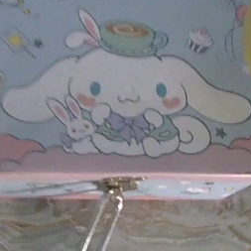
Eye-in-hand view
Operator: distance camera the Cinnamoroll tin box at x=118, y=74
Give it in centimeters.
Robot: Maybe 20.8 centimeters.
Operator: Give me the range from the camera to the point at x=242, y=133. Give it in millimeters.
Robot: The depth is 207 millimeters.
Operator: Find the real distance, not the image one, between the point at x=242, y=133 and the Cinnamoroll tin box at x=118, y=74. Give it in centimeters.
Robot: ~7.0 centimeters
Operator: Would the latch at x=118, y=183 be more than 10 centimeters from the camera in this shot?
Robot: yes
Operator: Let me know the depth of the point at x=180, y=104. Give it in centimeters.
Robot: Looks like 20.7 centimeters.
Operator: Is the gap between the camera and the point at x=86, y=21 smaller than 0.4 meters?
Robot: yes
